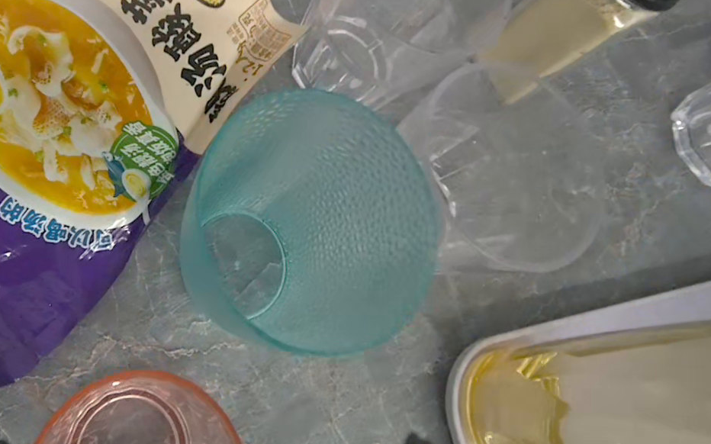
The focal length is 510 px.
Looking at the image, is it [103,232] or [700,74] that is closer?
[103,232]

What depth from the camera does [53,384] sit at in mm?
212

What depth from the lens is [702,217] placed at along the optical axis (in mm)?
409

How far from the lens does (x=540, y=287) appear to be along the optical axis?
1.116 ft

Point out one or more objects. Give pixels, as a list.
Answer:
- teal glass [310,220]

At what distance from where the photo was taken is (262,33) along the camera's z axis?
10.42 inches

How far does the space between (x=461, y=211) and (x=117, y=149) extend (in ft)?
0.654

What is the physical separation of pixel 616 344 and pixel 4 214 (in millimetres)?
258

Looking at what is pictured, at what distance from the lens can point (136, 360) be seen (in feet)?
0.757

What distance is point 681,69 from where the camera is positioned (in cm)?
43.8

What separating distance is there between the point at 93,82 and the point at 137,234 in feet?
0.240

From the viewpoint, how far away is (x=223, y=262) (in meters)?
0.258

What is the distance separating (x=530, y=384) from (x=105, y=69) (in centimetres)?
23.2

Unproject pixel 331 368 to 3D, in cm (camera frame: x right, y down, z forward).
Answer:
(-1.5, 6.8, 27.4)

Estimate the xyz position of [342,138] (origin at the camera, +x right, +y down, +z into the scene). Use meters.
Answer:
(-0.006, -0.027, 0.183)

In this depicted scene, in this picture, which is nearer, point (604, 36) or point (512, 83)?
point (604, 36)

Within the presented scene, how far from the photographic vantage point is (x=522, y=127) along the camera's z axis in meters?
0.362

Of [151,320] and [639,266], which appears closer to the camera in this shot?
[151,320]
